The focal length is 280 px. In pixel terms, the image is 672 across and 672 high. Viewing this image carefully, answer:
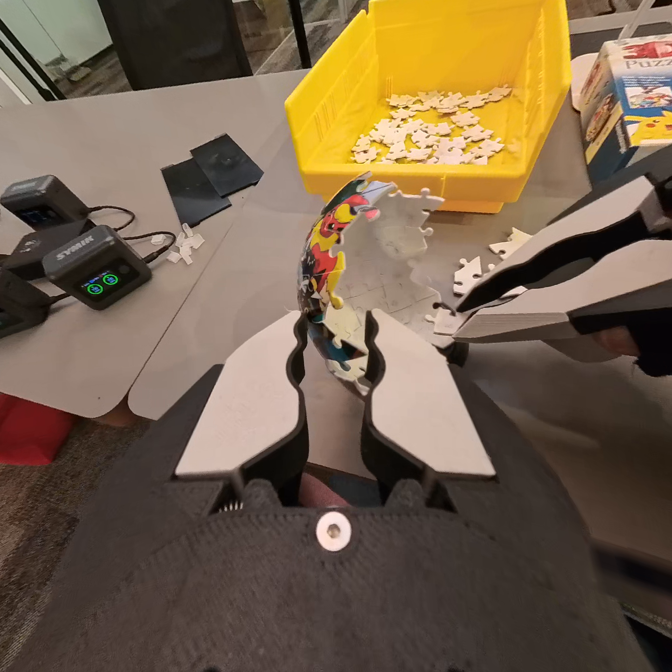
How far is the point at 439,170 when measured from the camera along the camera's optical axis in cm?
24.0

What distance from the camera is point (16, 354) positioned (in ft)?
1.021

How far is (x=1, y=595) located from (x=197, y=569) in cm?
139.3

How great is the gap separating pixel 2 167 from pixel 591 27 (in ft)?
3.782

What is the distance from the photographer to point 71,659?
0.037 m

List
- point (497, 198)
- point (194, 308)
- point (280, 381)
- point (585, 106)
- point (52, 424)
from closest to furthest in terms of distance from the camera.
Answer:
point (280, 381) → point (497, 198) → point (194, 308) → point (585, 106) → point (52, 424)

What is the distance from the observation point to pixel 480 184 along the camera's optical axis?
0.236 meters

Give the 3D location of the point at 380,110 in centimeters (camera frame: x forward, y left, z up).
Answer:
(42.0, -6.7, 33.7)

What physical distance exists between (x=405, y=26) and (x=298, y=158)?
282 mm

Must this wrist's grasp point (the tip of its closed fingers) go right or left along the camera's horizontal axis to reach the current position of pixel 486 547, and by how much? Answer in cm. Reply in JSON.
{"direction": "right", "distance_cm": 2.5}

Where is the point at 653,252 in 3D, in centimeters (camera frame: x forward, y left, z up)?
(10.8, -12.1, 3.2)

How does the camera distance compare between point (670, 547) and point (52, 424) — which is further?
point (52, 424)

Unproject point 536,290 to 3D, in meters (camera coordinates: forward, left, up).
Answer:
(0.138, -0.098, 0.022)

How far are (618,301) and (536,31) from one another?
0.412 m

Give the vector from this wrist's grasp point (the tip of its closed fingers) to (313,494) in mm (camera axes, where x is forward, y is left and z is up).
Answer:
(55, 16, -122)

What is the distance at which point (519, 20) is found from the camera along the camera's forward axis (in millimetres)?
331

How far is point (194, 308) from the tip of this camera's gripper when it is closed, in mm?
211

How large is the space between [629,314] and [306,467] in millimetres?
186

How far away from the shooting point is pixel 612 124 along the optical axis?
0.255 meters

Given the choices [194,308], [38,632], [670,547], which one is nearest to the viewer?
[38,632]

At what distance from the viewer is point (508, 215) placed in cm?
27.3

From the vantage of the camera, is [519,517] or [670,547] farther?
[670,547]

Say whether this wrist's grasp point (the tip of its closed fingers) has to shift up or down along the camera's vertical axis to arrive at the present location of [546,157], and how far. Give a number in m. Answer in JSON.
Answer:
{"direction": "up", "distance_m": 0.184}

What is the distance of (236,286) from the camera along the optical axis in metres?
0.297

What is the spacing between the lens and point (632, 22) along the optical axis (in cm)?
32.2

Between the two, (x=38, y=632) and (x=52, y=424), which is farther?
(x=52, y=424)

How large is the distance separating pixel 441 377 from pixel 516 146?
30.2 centimetres
